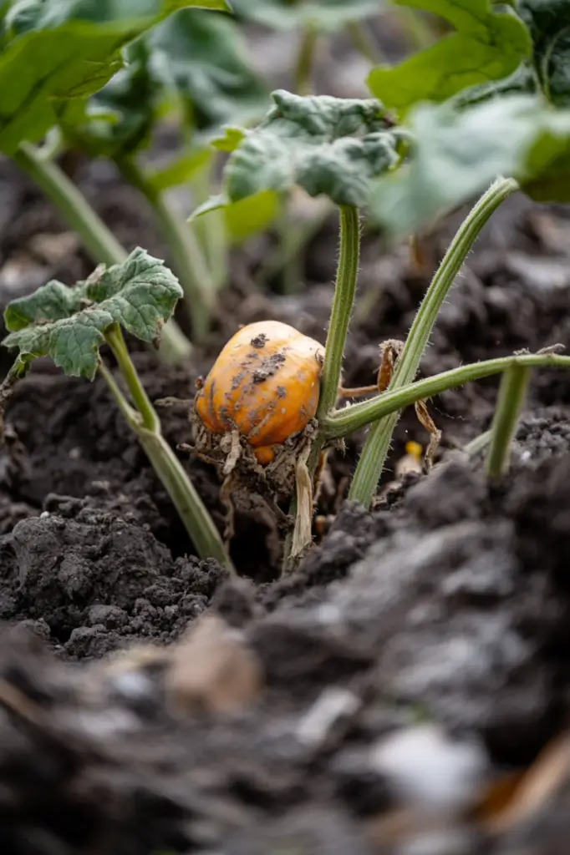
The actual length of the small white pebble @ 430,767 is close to 0.041 m.
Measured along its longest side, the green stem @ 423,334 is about 0.177 m.
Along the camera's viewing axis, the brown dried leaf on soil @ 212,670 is 0.608 m out.
